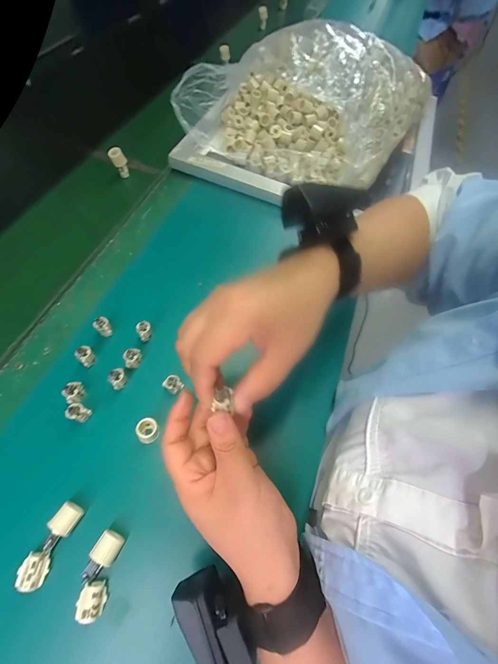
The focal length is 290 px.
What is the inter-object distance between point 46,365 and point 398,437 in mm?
349

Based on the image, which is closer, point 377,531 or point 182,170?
point 377,531

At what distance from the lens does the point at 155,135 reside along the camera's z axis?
667 mm

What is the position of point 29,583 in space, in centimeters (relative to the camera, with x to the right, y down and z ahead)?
(-16.9, 19.4, 22.4)

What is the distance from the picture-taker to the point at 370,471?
201 millimetres

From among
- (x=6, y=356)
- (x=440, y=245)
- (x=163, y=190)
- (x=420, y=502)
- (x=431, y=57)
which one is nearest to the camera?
(x=420, y=502)

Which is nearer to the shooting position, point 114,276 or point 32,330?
point 32,330

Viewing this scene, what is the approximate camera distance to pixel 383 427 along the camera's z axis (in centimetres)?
20.1

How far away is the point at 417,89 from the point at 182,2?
35.68 inches

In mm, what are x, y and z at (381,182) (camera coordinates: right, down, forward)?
(244, -276, 536)

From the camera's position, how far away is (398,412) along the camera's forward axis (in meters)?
0.199

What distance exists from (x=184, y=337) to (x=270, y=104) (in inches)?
21.40

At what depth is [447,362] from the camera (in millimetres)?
194

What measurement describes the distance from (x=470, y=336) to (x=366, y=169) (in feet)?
1.247

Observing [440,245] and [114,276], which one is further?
[114,276]

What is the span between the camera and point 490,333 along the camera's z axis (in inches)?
7.13

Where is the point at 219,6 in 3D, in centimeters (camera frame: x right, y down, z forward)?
(-10.0, -109.3, 97.8)

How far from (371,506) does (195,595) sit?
12.8cm

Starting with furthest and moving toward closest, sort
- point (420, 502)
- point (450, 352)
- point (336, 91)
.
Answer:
point (336, 91) > point (450, 352) > point (420, 502)

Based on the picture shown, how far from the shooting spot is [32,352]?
12.82 inches

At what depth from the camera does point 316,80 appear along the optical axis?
0.375 meters

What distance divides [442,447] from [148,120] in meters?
0.797

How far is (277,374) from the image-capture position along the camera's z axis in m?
0.202
